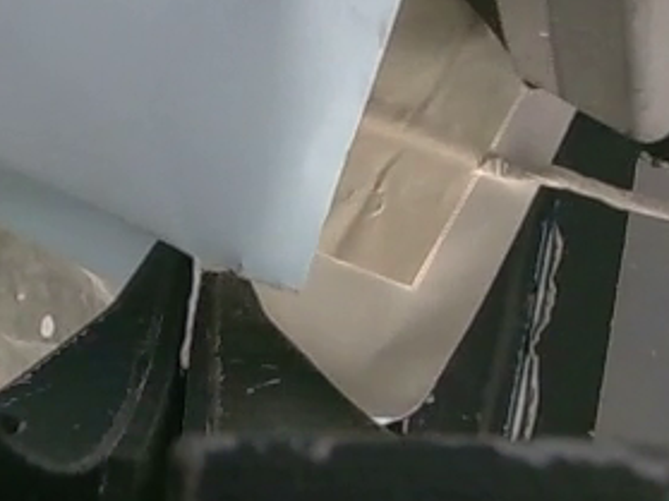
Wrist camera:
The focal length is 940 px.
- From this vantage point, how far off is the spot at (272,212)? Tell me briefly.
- Looking through the camera, the spot at (272,212) is about 0.118 m away.
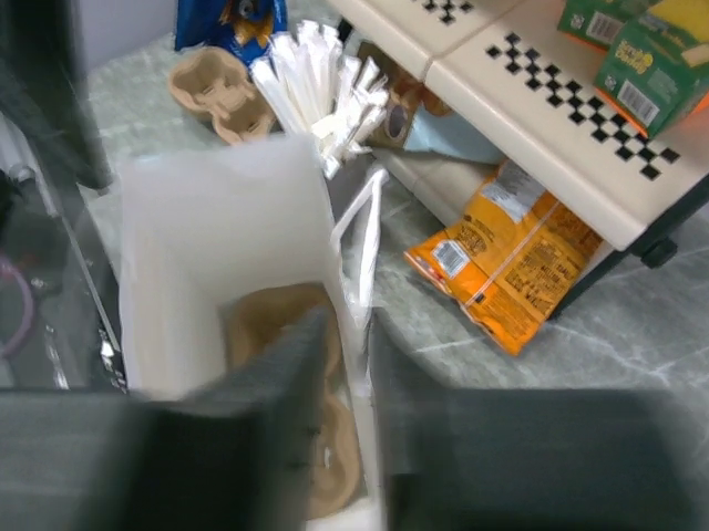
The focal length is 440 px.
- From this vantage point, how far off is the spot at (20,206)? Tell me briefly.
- Looking through the camera, the spot at (20,206) is about 0.611 m away.
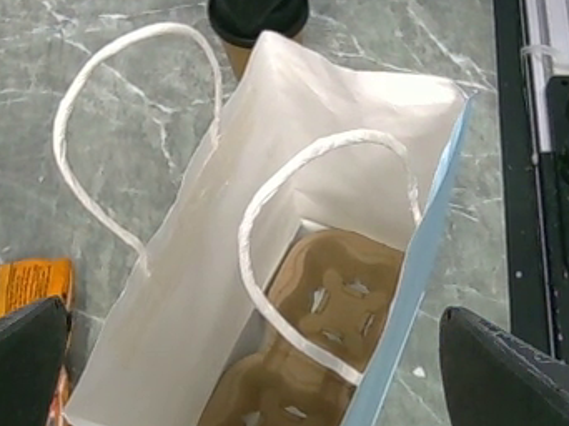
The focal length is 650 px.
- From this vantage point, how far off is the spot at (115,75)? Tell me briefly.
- Looking through the camera, the spot at (115,75) is about 0.680 m away.
